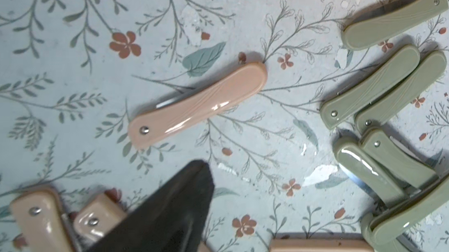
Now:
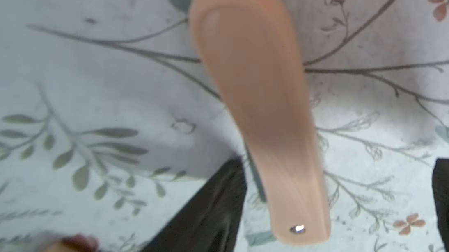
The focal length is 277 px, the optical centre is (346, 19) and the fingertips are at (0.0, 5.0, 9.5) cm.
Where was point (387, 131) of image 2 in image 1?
[270, 122]
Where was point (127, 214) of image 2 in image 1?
[141, 173]
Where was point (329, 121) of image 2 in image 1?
[243, 117]
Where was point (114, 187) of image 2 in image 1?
[140, 155]
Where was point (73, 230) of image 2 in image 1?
[112, 184]
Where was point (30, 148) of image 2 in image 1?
[111, 131]
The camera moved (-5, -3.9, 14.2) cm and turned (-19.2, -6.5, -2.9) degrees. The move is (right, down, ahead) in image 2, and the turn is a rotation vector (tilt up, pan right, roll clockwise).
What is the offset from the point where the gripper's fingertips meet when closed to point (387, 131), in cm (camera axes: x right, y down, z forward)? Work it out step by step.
Match in image 1: (270, 122)
Lens distortion: small
Without the rotation = (270, 122) rotated by (19.2, 6.5, 2.9) degrees = (304, 21)
Shift in y = 21 - 131 = -110 px
Pixels from centre = 21 - 19 = 2 px
Depth = (focal length × move down - pixels from centre × move ahead) / shift = (277 × (-3.9) - 2 × 14.2) / (-110) = (-1080.3 - 28.4) / (-110) = -1108.7 / (-110) = 10.1 cm
Right of the camera ≈ 1.5 cm
Down from the camera ≈ 3.8 cm
Offset = (right, down, depth) - fingertips = (1.5, 3.8, 10.1) - (0.0, 5.0, 9.5) = (1.5, -1.2, 0.6) cm
Between the fingers? maybe
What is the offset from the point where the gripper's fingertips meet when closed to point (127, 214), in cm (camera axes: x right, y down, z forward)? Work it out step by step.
Match in image 1: (141, 173)
Lens distortion: small
Without the rotation = (141, 173) rotated by (19.2, 6.5, 2.9) degrees = (200, 53)
Shift in y = 53 - 214 = -161 px
Pixels from centre = 53 - 19 = 34 px
Depth = (focal length × move down - pixels from centre × move ahead) / shift = (277 × (-3.9) - 34 × 14.2) / (-161) = (-1080.3 - 482.8) / (-161) = -1563.1 / (-161) = 9.7 cm
Right of the camera ≈ -7.7 cm
Down from the camera ≈ 6.4 cm
Offset = (right, down, depth) - fingertips = (-7.7, 6.4, 9.7) - (0.0, 5.0, 9.5) = (-7.7, 1.4, 0.2) cm
Between the fingers? no
